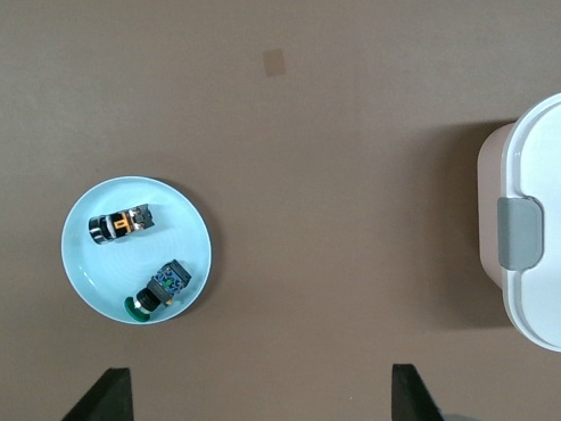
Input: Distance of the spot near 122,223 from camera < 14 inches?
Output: no
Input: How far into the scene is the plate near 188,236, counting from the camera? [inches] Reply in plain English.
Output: Maybe 21.6 inches.
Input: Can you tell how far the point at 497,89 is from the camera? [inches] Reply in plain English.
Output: 19.9 inches.
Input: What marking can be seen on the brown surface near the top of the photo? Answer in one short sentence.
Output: There is a small, slightly darker brown square patch on the surface.
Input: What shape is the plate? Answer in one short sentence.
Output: The plate is round.
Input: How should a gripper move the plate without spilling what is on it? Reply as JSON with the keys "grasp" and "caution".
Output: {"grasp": "hold the plate by its rim", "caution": "keep it level and move slowly so the items on it don't slide off"}
